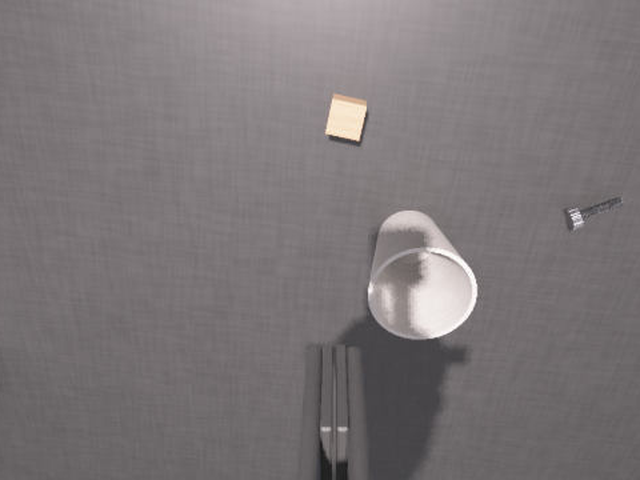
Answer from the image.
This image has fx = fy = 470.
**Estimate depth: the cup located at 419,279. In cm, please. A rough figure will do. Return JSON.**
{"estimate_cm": 40}

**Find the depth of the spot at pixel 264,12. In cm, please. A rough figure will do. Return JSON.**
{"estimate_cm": 34}

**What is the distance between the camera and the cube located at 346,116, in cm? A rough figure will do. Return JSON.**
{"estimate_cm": 34}

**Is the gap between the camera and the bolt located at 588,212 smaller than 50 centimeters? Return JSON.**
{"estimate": true}

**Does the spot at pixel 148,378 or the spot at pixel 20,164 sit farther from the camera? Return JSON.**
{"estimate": "spot at pixel 148,378"}

